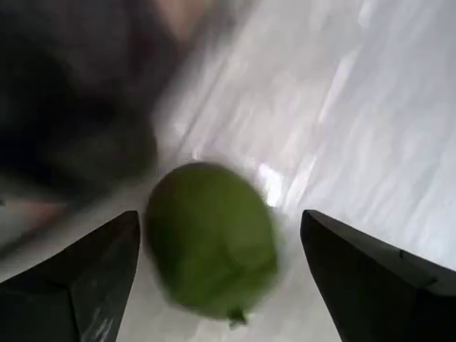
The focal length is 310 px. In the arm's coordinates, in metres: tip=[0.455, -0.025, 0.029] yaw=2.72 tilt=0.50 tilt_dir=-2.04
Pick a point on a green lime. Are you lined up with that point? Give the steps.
Green lime: pixel (212, 238)
Where the gripper would land: (220, 225)
Error right in the picture ≈ -0.003 m
Error up in the picture ≈ -0.005 m
Picture right, in the arm's axes = (cos(yaw), sin(yaw)) = (cos(2.72), sin(2.72)) = (-0.912, 0.409)
Picture up, in the arm's axes = (-sin(yaw), cos(yaw)) = (-0.409, -0.912)
Move = error right × picture right + error up × picture up = -0.003 × (-0.912, 0.409) + (-0.005) × (-0.409, -0.912) = (0.005, 0.003) m
New position = tip + move = (0.455, -0.025) + (0.005, 0.003) = (0.460, -0.022) m
Distance to move = √(0.005² + 0.003²) = 0.006 m
Lined up (within 0.02 m)? 0.006 < 0.02, so yes
